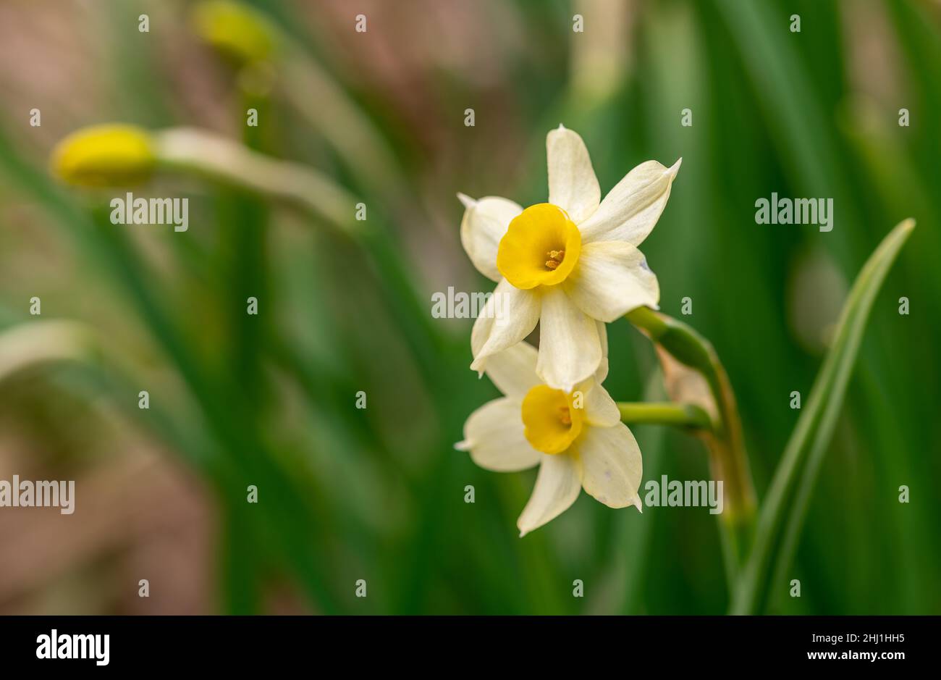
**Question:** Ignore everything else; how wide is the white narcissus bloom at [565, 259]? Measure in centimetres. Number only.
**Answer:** 4.4

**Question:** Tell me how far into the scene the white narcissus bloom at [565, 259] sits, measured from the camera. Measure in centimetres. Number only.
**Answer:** 20.4

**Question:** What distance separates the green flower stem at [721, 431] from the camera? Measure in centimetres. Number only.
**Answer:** 22.7

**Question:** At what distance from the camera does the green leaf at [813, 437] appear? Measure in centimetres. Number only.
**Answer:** 23.5

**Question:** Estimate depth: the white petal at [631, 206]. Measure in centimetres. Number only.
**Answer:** 20.7

